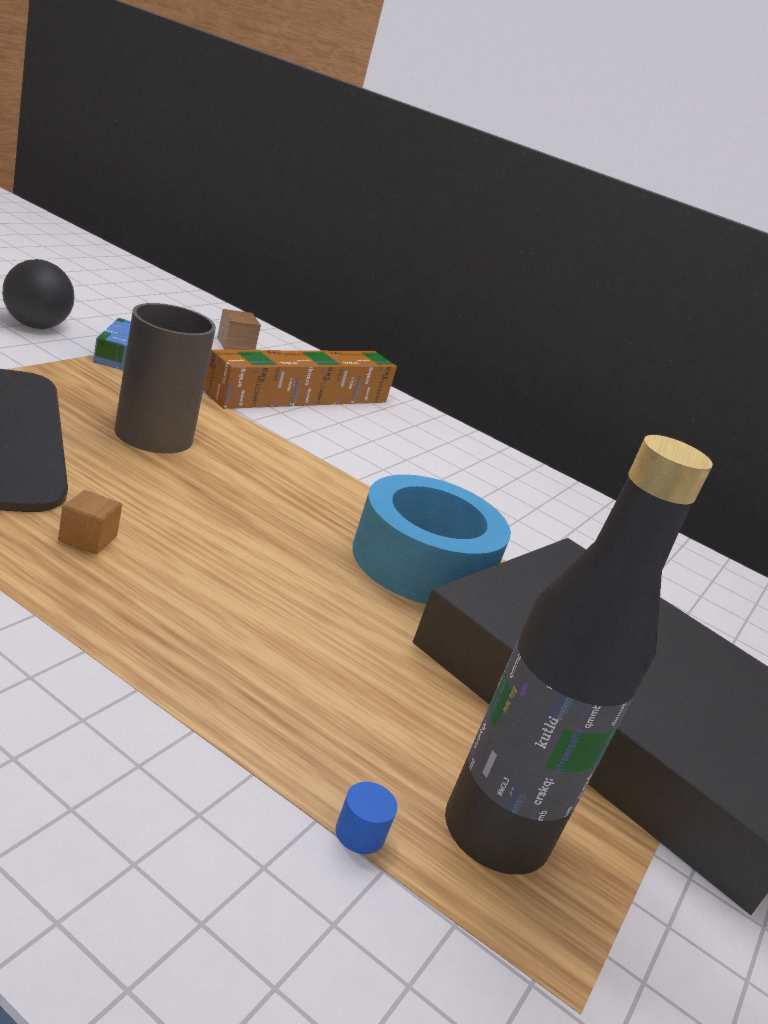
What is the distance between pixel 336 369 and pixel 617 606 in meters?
0.58

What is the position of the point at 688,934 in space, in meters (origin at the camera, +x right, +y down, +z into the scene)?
(0.155, 0.215, 0.462)

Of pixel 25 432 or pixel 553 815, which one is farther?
pixel 25 432

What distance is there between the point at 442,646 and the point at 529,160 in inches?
26.71

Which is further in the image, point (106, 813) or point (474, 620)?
point (474, 620)

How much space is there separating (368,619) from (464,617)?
3.03 inches

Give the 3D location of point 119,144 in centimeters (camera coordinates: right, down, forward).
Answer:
(-40.0, -55.6, 137.1)

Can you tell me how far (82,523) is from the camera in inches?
23.30

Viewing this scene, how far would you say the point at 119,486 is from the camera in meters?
0.69

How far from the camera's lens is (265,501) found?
72.7cm

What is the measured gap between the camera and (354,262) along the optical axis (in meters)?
1.20

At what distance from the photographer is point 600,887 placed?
47.2cm

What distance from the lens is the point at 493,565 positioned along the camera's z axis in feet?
2.20

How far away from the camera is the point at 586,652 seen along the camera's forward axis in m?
0.40

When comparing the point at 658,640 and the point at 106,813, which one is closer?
the point at 106,813

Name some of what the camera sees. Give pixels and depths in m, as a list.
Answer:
- block (238, 330): 0.990 m

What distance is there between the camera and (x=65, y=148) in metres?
1.43

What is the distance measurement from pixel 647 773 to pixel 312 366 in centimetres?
53.4
